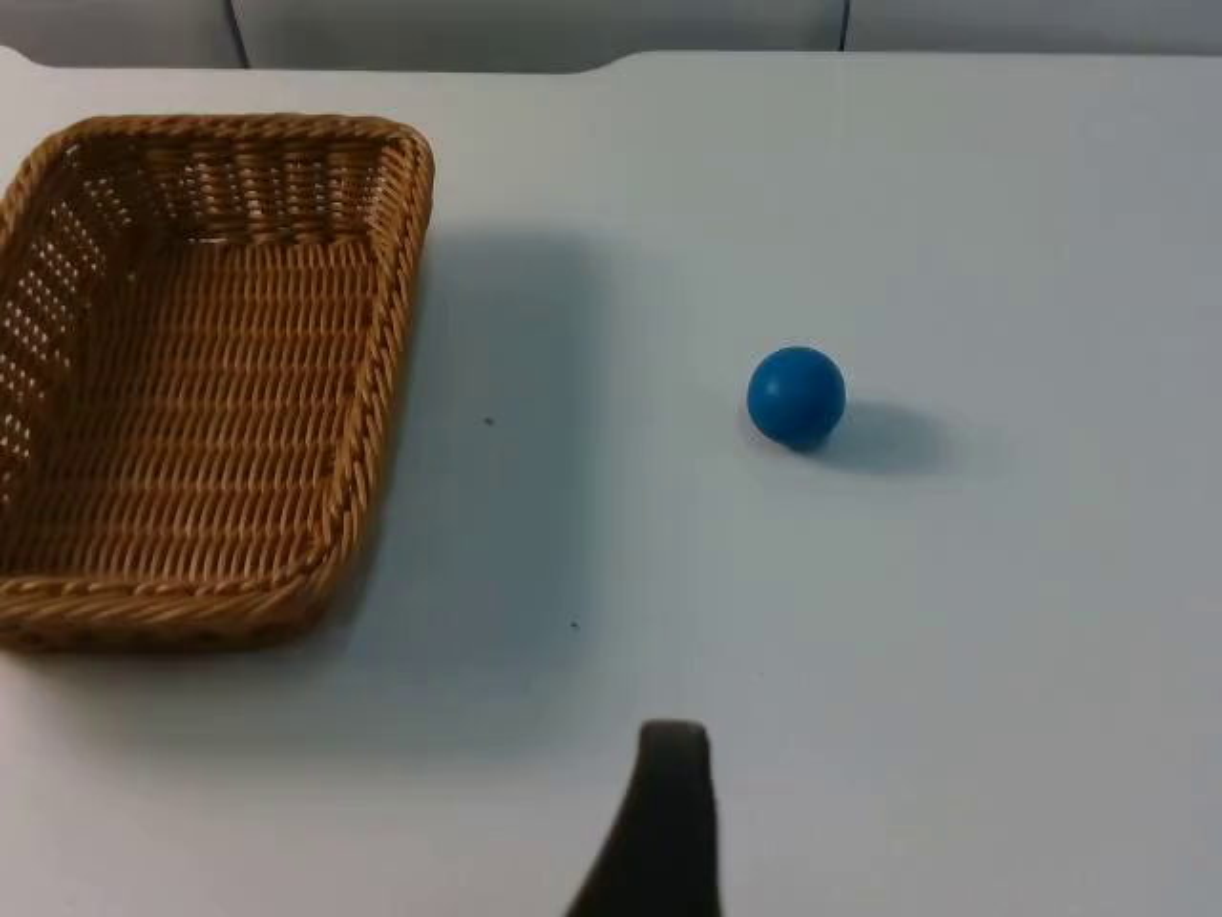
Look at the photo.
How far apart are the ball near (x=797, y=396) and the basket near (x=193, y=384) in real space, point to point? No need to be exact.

11 inches.

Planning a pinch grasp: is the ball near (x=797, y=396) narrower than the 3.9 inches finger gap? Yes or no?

Yes.

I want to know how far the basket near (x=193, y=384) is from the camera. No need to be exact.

21 inches.

